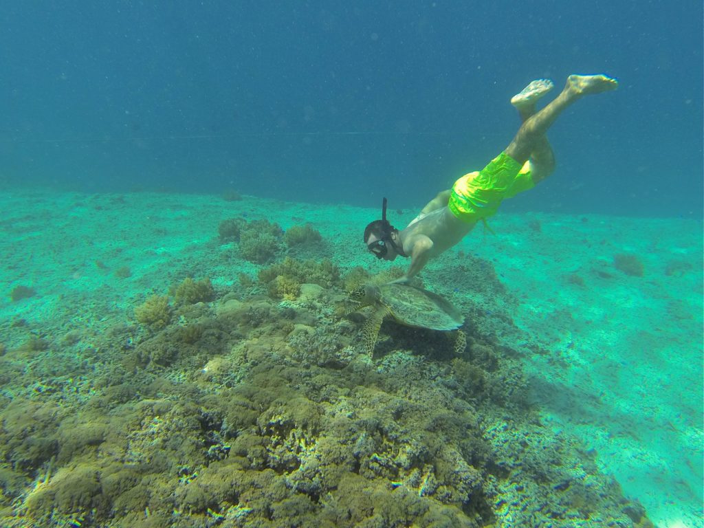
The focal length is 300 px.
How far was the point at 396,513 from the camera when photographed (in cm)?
204

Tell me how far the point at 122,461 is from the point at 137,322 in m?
3.74

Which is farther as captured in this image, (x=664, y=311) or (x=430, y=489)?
(x=664, y=311)

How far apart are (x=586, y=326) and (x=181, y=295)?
9.84 m

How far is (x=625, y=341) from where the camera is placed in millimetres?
7543

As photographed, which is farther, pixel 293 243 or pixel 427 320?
pixel 293 243

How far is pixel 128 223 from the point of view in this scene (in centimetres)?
1369

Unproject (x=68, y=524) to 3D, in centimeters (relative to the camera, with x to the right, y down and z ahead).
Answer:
(-179, 165, 189)

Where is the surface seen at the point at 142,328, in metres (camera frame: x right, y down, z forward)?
(-3.48, 1.07, 4.98)

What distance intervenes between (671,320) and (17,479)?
1327cm

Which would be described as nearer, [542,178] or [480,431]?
[480,431]

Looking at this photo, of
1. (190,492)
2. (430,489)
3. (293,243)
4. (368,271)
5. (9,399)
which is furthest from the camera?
(293,243)

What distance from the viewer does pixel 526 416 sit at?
14.3 ft

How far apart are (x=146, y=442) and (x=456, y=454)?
8.71ft

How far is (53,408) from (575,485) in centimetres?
551

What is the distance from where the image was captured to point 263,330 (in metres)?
4.29

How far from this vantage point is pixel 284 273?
6.28 metres

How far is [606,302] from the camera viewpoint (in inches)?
364

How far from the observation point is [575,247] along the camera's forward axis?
44.7 feet

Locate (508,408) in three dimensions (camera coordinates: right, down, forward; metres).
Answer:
(2.26, 2.08, 4.32)

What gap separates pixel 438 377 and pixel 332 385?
157 cm

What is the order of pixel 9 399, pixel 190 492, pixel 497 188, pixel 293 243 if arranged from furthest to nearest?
pixel 293 243 > pixel 497 188 > pixel 9 399 > pixel 190 492

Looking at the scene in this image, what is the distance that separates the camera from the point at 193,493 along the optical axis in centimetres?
198
